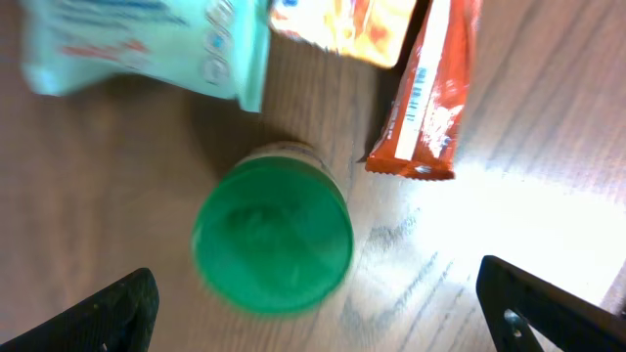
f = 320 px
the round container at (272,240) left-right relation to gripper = left
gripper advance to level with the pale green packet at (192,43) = 10.2 centimetres
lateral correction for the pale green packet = left
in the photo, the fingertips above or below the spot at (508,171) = below
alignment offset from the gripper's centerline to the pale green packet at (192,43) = left 6.1 centimetres, up 6.5 centimetres
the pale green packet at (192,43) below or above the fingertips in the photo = above
